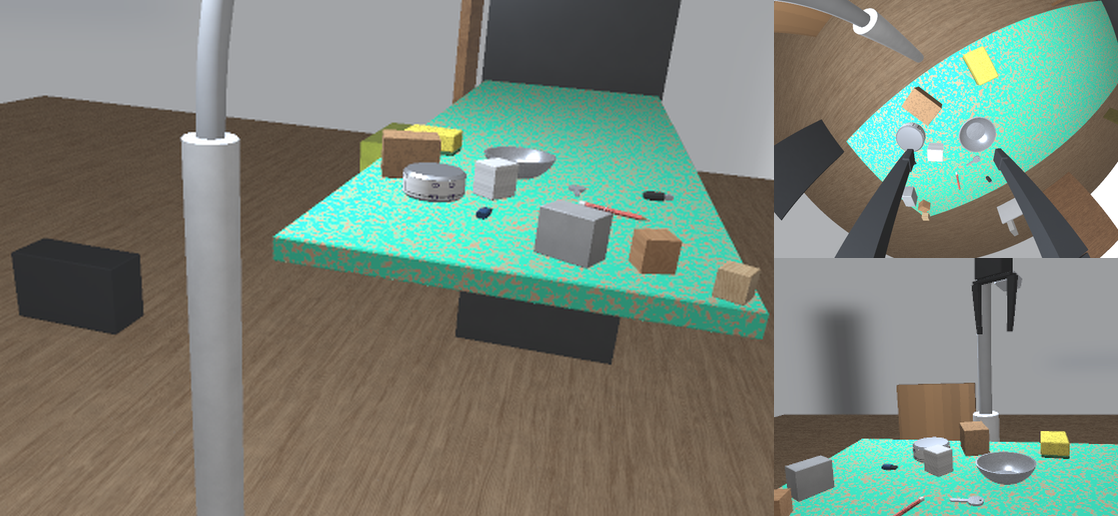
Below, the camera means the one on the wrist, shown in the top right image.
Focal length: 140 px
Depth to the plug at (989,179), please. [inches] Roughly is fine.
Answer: 18 in.
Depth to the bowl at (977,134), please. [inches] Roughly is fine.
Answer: 16 in.
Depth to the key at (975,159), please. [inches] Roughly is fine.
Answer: 17 in.
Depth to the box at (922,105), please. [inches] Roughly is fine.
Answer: 13 in.
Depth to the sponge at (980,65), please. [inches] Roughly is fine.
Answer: 12 in.
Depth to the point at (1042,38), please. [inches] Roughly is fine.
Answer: 12 in.
